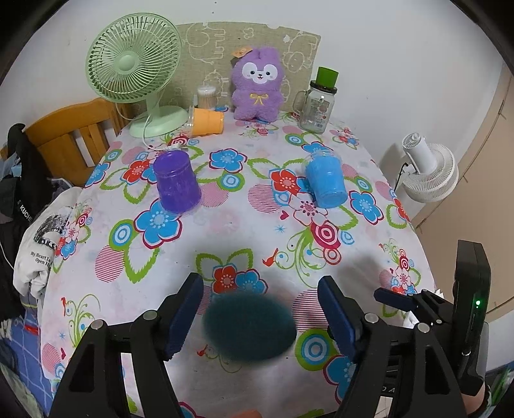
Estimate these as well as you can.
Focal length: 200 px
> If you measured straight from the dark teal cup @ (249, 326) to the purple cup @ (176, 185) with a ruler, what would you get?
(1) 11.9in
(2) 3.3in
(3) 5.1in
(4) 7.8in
(4) 7.8in
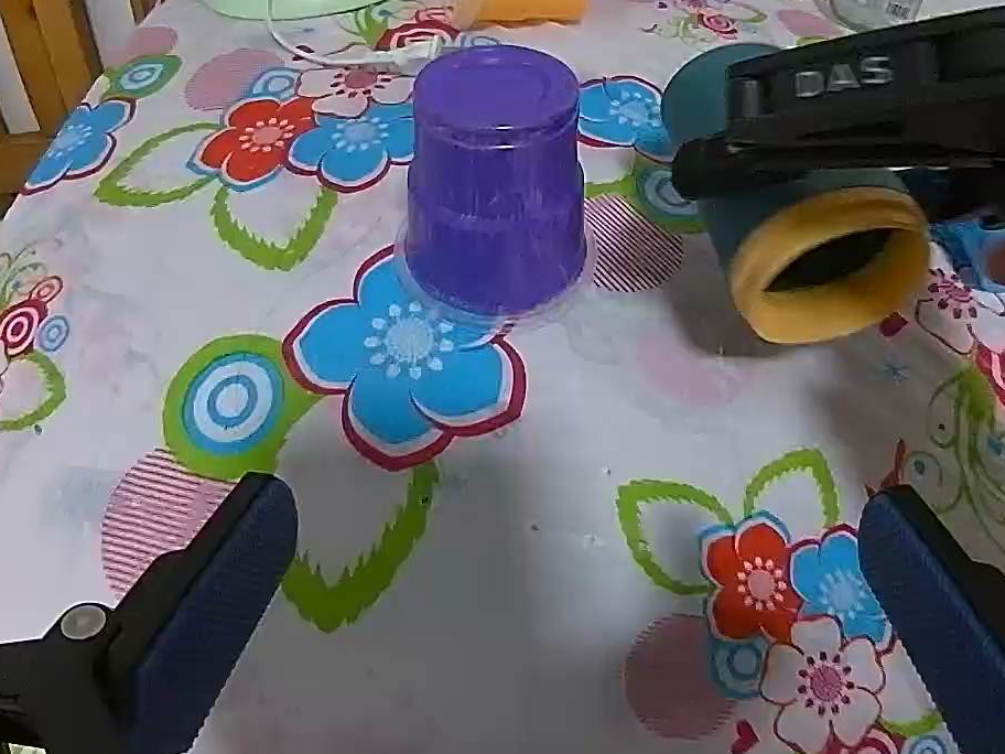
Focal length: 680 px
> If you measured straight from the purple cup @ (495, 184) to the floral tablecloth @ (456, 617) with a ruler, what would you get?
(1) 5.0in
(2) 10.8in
(1) 5.0in
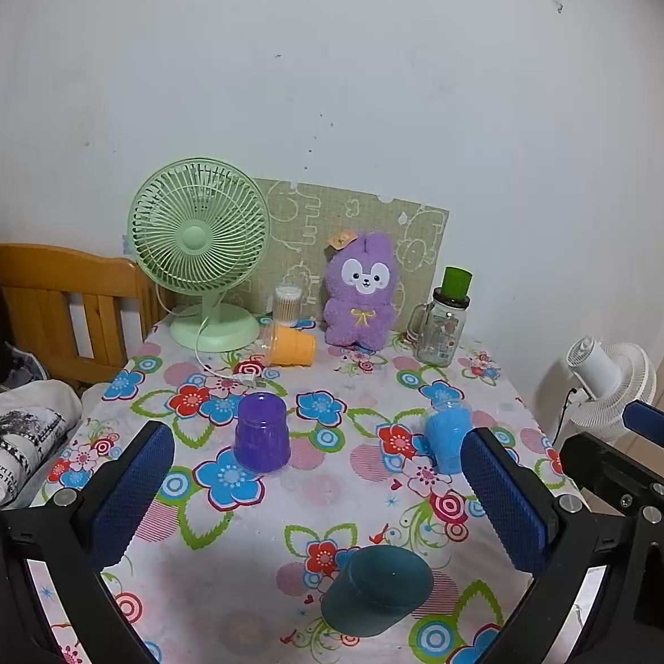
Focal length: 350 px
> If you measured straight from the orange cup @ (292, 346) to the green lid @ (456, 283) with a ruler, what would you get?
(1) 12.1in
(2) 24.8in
(1) 12.1in
